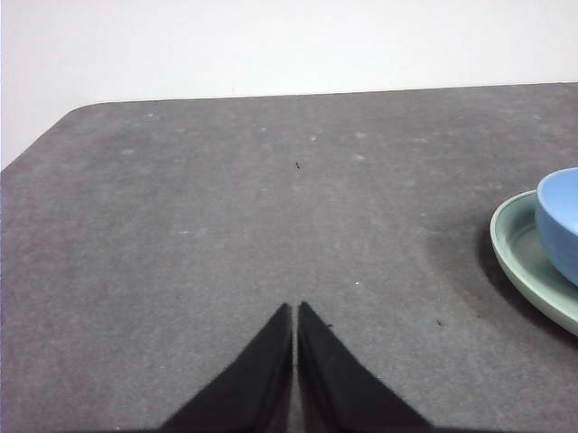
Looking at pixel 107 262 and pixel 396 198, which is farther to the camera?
pixel 396 198

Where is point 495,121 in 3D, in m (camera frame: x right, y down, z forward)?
(0.276, -0.133, 0.571)

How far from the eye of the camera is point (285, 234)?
1.178 ft

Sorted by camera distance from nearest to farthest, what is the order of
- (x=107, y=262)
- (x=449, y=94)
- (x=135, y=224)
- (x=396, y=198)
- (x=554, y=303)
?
(x=554, y=303) < (x=107, y=262) < (x=135, y=224) < (x=396, y=198) < (x=449, y=94)

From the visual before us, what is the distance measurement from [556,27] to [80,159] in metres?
0.742

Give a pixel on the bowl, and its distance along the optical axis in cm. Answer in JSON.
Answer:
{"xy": [562, 222], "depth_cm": 25.7}

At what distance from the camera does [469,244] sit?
13.46 inches

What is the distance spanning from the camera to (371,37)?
65.2 cm

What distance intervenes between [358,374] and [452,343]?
20.2 centimetres

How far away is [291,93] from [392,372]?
54.2 centimetres

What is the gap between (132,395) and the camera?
233 mm

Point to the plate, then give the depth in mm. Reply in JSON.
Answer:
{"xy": [524, 261], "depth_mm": 316}

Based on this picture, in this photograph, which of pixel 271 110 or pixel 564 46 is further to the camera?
pixel 564 46

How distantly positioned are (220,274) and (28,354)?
0.431 ft

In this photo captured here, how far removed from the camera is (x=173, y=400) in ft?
0.752

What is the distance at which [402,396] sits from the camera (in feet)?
0.750

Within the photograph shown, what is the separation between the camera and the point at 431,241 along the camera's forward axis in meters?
0.346

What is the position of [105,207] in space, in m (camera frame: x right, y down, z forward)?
(-0.185, -0.009, 0.401)

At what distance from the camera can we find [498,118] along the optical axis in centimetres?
58.1
